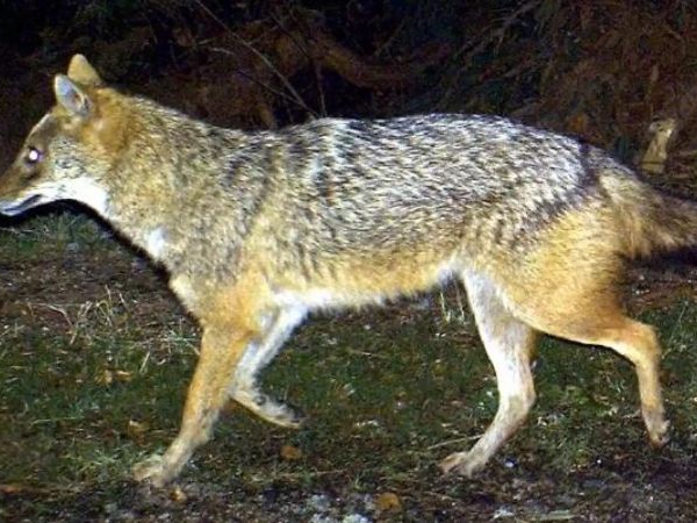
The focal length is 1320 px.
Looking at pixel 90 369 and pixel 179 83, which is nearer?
pixel 90 369

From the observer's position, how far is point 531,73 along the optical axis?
11130 millimetres

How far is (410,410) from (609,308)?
1.04 m

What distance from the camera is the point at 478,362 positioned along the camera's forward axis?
619cm

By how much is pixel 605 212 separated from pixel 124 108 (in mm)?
2017

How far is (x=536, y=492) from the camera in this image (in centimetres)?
496

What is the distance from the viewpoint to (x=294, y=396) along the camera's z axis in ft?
19.1

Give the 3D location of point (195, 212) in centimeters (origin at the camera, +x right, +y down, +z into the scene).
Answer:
(-61, -20, 530)

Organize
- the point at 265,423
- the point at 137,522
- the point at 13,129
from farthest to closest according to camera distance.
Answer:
the point at 13,129 > the point at 265,423 > the point at 137,522

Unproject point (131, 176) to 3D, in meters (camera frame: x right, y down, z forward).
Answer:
(-0.89, -0.35, 5.40)

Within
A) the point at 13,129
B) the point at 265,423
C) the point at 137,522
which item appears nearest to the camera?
the point at 137,522

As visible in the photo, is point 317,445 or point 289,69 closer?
point 317,445

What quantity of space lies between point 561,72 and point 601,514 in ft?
21.6

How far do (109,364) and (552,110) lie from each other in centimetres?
559

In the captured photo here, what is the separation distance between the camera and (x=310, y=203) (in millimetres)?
5366

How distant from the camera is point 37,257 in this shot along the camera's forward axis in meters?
7.63

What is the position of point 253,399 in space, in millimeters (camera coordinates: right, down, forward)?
(-393, 572, 5485)

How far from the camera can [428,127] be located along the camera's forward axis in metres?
5.46

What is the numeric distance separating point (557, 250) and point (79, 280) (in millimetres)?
3010

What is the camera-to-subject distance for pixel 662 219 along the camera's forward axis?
5.33 meters

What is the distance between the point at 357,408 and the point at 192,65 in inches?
330

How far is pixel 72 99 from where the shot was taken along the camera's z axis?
535 centimetres

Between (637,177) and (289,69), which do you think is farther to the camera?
(289,69)
